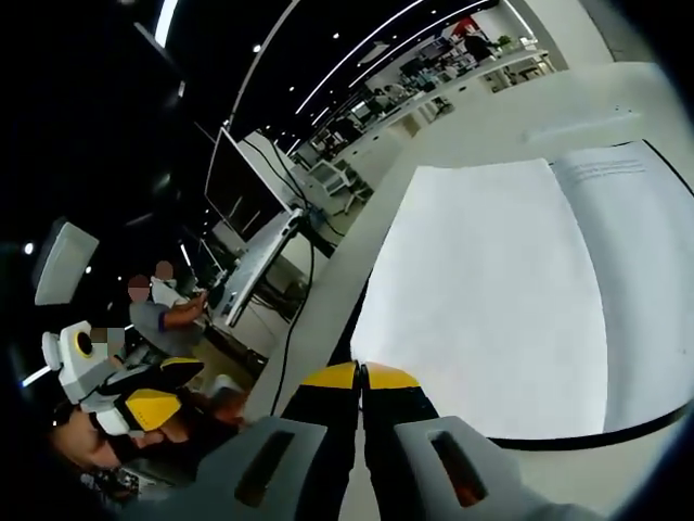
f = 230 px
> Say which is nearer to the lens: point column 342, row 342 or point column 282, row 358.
point column 342, row 342
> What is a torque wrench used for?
It is used to tighten a bolt or nut to a specific torque.
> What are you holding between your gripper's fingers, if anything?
Nothing clearly visible; the fingertips are together
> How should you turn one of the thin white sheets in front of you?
Gently lift it by the edge
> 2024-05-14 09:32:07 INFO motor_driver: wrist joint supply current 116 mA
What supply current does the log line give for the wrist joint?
116 mA
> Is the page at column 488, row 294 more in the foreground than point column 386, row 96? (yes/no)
yes
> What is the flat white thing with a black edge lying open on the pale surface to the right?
It is an open book or notebook with white pages.
